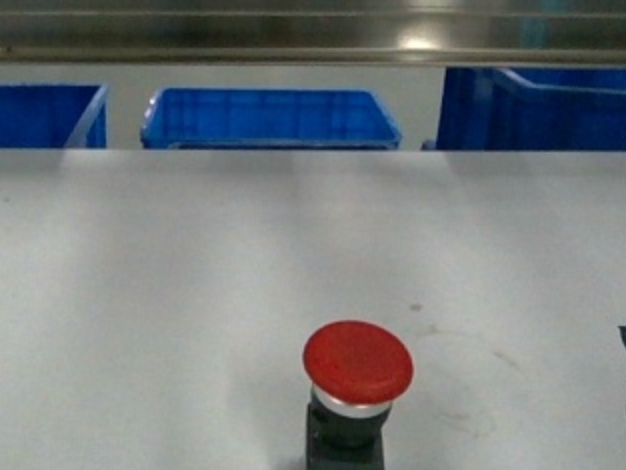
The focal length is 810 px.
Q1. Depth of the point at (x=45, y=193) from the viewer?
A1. 20.3 inches

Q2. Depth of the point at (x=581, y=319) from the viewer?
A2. 17.4 inches

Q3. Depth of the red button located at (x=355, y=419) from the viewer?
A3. 11.4 inches

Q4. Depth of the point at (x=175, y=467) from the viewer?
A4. 13.4 inches

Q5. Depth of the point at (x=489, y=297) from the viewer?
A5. 17.9 inches

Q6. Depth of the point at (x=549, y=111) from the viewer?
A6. 34.3 inches

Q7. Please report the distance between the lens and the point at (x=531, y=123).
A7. 34.6 inches

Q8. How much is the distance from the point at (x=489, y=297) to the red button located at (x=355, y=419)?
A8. 7.3 inches

